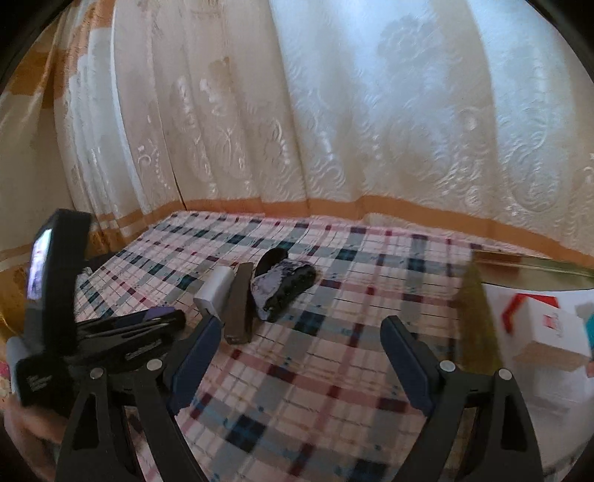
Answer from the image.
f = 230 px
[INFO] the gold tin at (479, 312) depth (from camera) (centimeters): 12.3
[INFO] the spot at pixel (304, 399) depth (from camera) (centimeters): 13.5
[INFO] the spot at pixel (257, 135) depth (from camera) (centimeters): 29.9
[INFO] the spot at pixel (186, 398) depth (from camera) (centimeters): 6.5
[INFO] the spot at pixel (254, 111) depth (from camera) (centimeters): 27.3
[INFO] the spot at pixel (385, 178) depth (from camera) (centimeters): 29.4
